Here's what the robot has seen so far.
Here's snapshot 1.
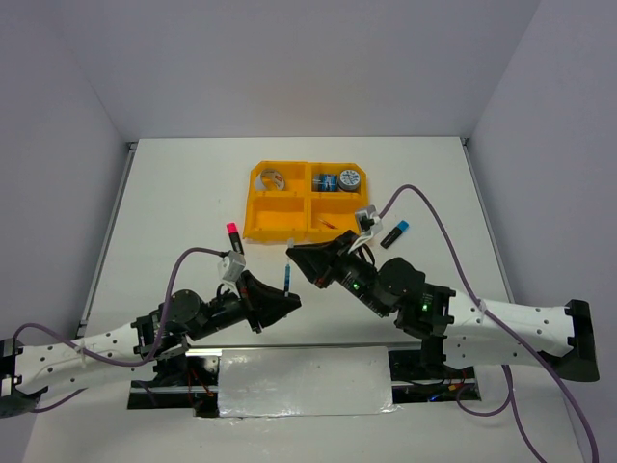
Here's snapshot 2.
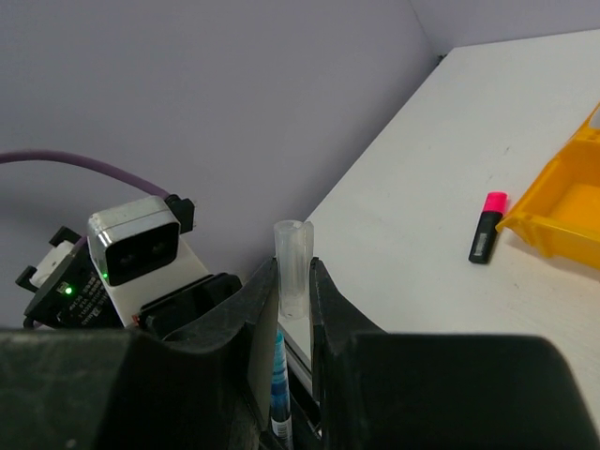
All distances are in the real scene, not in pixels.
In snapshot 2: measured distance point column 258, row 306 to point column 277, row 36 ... 0.695 m
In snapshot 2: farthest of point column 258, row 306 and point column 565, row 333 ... point column 565, row 333
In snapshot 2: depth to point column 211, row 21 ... 0.620 m
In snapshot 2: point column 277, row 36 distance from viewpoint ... 0.683 m
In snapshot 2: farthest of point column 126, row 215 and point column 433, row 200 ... point column 433, row 200
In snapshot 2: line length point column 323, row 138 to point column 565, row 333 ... 0.563 m
